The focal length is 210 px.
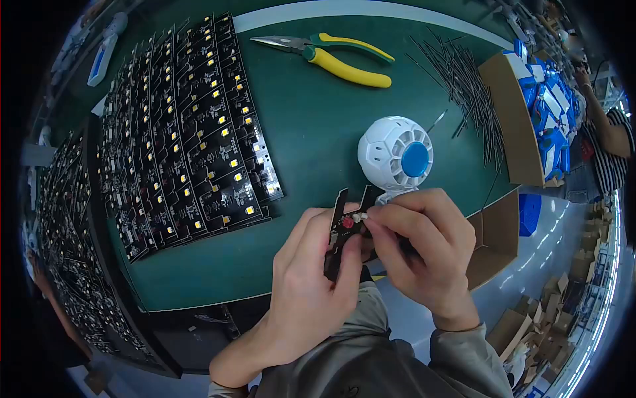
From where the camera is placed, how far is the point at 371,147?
14.6 centimetres

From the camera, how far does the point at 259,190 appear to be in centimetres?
16.8

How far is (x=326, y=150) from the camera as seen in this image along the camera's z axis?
18.3 centimetres

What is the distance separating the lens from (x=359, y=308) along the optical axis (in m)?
0.340

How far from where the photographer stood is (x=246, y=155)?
16.4 centimetres

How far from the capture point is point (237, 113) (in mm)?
159

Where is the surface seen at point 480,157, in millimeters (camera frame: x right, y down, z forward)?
(206, -61, 220)

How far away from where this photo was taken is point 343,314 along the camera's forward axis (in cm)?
13.4

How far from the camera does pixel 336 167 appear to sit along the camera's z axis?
18.8 centimetres

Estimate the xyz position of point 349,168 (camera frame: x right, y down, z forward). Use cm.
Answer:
(1.8, -3.1, 18.9)

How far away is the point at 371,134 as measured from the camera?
14.8 cm
